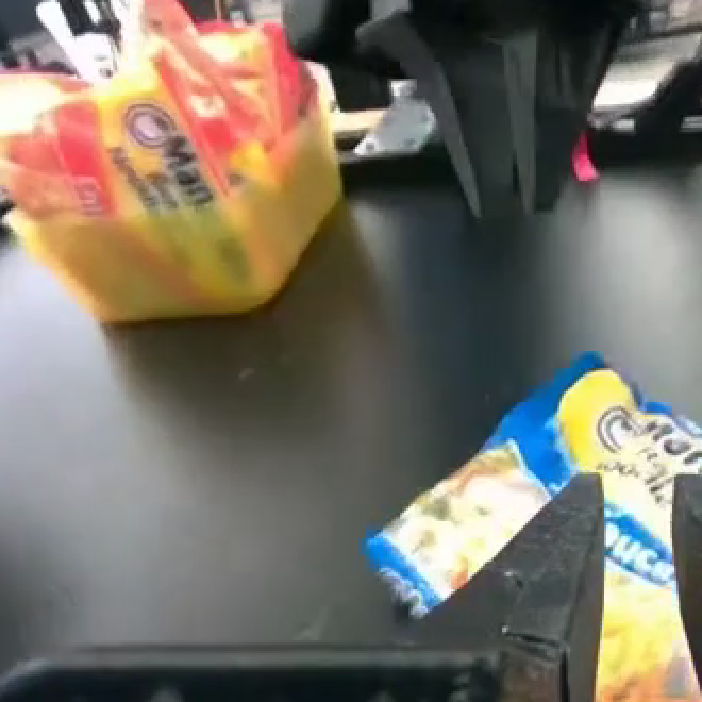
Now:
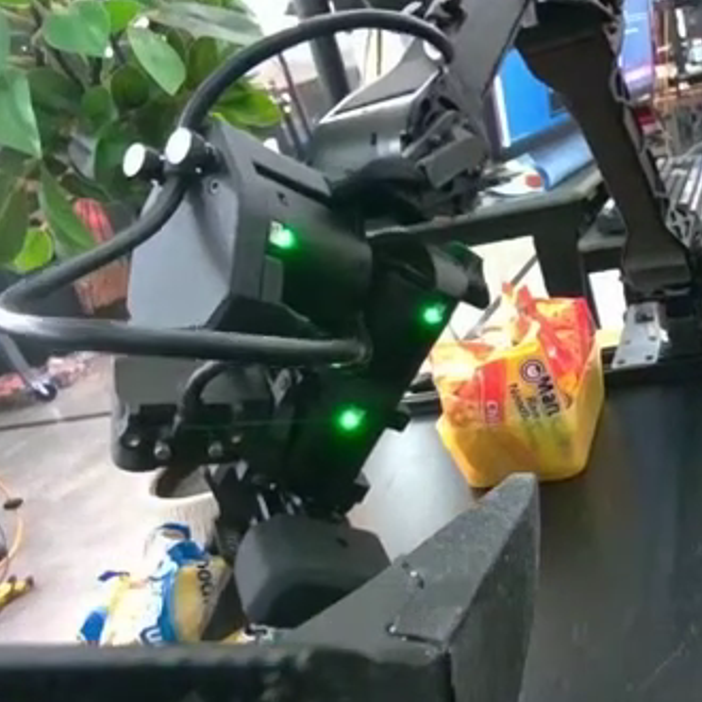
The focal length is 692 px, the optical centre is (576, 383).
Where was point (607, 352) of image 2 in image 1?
[351, 134]
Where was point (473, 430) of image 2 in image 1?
[66, 227]
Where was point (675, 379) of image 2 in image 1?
[444, 174]
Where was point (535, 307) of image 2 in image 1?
[183, 27]
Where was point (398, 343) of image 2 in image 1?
moved
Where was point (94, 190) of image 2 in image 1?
out of view
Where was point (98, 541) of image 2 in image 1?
out of view
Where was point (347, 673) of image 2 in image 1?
on the gripper
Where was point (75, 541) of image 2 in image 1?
out of view
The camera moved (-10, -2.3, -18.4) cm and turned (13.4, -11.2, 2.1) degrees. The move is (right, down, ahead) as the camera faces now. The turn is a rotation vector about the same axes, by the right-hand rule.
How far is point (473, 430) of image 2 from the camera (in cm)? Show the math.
Same point in image 1: (66, 227)
Lens distortion: too large to triangulate
Depth ≈ 58.4 cm
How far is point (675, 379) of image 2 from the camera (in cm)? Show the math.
Same point in image 1: (444, 174)
Lens distortion: small
With the camera's turn undone = (444, 174) rotated by (-13.4, 11.2, -2.1) degrees = (580, 347)
Shift in x = 580 − 675 = -95 px
Pixels from centre = 580 − 576 = 4 px
Depth = (focal length × move right − pixels from centre × move ahead) / shift = (692 × (-10) − 4 × (-18.4)) / (-95) = (-6920 − (-73.6)) / (-95) = -6846.4 / (-95) = 72.1 cm
